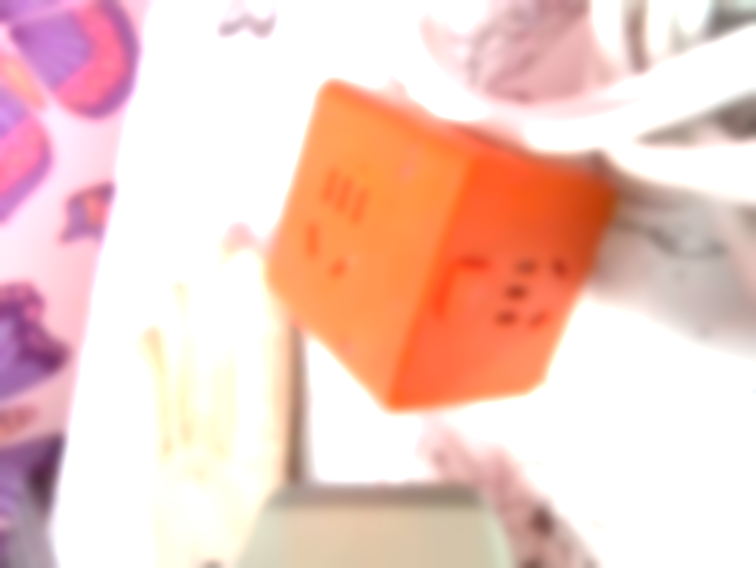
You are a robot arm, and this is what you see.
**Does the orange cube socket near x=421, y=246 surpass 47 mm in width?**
Yes.

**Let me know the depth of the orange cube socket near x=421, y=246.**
Approximately 141 mm.

